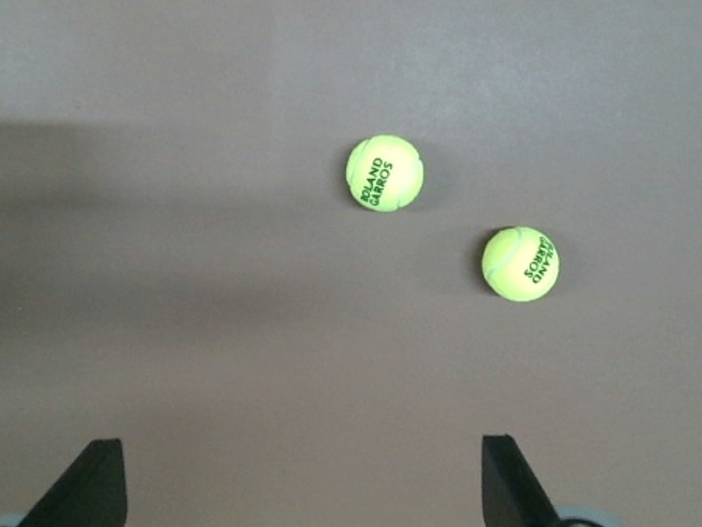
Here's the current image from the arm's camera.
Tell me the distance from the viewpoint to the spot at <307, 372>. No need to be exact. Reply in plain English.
Around 62 centimeters.
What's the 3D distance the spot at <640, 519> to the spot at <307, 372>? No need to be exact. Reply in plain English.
That's roughly 39 centimeters.
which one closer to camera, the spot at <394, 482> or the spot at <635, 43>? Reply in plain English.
The spot at <635, 43>, it seems.
